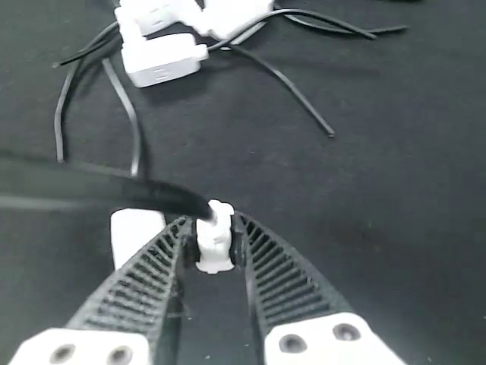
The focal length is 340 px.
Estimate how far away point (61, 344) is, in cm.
7.3
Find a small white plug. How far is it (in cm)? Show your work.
Pixel: (213, 233)
Opposite edges: (214, 273), (215, 200)
Apparent size = √((215 - 214)² + (273 - 200)²) = 73 px
Physical size ≈ 2.8 cm
Distance from the camera = focal length · physical size / apparent size = 340 · 2.8 / 73 = 13.0 cm
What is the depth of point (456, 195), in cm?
22.2
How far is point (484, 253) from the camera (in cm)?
20.9
